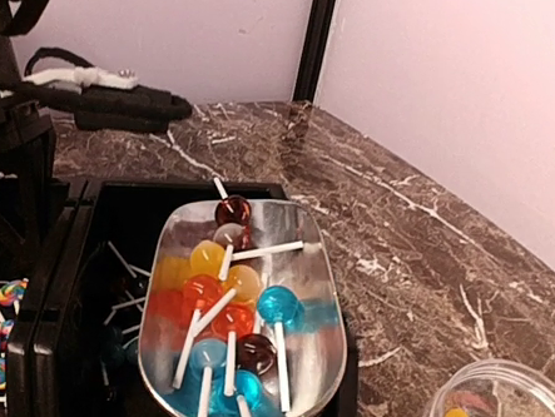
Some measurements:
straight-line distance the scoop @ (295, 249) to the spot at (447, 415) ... 12 centimetres
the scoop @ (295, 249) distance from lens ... 16 centimetres
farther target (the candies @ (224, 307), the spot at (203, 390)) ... the candies @ (224, 307)
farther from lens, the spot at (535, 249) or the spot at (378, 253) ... the spot at (535, 249)
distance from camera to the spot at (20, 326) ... 13 centimetres
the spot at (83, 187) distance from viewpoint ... 23 centimetres
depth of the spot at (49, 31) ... 50 centimetres
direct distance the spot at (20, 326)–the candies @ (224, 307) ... 8 centimetres
